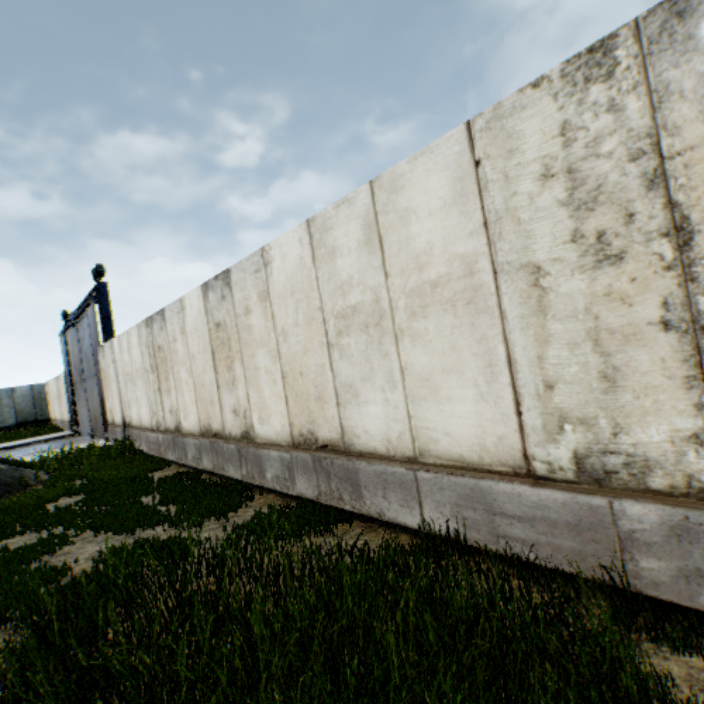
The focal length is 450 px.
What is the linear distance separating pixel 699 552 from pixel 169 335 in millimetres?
9813

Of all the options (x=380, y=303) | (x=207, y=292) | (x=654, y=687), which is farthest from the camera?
(x=207, y=292)

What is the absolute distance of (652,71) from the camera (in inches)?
107

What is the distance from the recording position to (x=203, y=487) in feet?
26.8

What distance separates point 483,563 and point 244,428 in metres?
4.86

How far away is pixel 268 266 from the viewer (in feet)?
21.1

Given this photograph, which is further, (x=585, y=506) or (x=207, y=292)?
(x=207, y=292)

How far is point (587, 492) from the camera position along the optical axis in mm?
3313

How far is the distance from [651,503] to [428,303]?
2263 mm

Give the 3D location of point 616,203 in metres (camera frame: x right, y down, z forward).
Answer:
(1.71, -0.97, 2.96)

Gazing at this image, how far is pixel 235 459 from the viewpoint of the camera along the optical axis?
8.03m

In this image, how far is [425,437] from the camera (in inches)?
177

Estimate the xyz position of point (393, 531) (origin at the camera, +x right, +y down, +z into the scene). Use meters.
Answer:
(0.46, 2.02, 5.17)

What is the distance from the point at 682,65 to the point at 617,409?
82.7 inches

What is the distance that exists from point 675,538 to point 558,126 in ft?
9.29

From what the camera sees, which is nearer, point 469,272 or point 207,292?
point 469,272

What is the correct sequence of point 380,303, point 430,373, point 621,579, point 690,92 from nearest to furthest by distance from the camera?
1. point 690,92
2. point 621,579
3. point 430,373
4. point 380,303

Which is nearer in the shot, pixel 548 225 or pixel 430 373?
pixel 548 225

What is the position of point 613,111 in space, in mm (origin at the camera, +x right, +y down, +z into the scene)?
(1670, -1543, 2900)

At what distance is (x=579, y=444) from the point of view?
132 inches

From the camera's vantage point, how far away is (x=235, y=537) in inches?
219

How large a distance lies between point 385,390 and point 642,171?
9.66 feet

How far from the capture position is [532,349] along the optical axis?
139 inches
